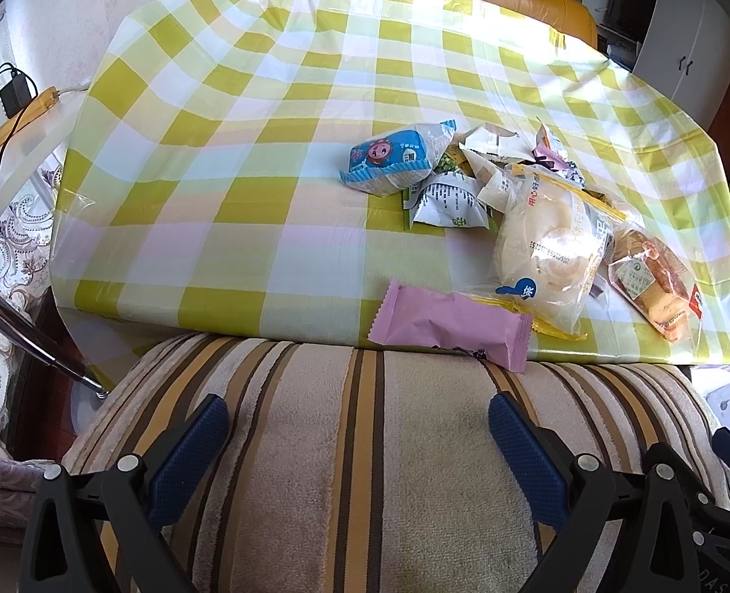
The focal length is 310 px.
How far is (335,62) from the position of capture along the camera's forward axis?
15.43 inches

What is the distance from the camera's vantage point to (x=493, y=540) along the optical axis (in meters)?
0.07

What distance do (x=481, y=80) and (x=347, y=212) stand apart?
0.41 metres

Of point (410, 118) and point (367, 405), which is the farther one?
point (410, 118)

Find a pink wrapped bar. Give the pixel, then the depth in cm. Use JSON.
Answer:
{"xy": [451, 324], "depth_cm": 15.8}

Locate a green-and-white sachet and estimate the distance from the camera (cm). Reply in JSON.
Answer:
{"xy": [446, 202], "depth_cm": 20.3}

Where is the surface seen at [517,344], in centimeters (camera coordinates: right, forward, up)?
(8.2, 15.4, -2.5)

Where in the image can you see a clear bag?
[546,255]

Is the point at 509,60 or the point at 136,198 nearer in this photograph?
the point at 136,198

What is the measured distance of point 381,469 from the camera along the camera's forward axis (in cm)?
9.5

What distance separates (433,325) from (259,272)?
0.365 feet

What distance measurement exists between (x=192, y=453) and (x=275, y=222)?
171mm

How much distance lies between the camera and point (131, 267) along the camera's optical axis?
0.613 ft

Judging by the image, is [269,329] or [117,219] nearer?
[269,329]

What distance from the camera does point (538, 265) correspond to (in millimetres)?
152

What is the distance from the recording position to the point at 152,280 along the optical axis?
18.3 cm

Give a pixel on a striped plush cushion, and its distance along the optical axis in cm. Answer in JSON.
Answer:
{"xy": [358, 454], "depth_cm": 10.0}

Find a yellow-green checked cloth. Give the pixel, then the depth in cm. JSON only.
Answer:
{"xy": [256, 123], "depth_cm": 29.4}

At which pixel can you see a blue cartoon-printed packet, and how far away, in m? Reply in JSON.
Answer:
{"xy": [390, 159], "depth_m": 0.198}

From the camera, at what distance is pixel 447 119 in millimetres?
326

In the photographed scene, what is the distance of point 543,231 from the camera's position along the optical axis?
0.15m

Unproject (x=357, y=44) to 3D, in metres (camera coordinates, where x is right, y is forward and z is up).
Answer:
(-0.010, 0.403, 0.426)

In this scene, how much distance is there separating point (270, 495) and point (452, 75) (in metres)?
0.56
